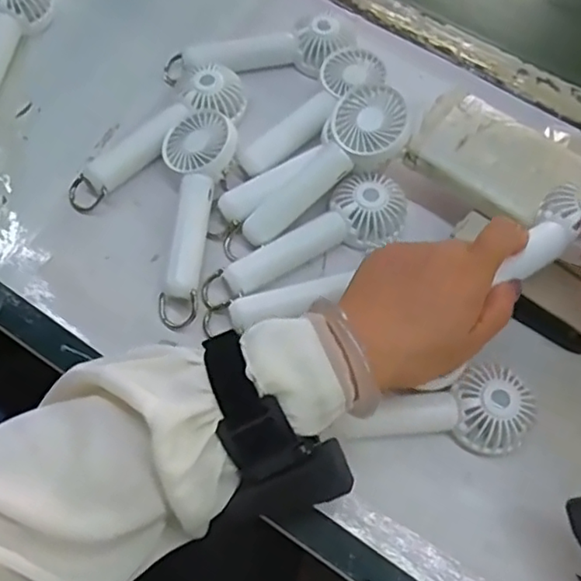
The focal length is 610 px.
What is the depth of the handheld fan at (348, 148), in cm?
45.0
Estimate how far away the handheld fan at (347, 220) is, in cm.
44.2
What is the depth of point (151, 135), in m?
0.46
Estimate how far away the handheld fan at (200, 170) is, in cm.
44.3
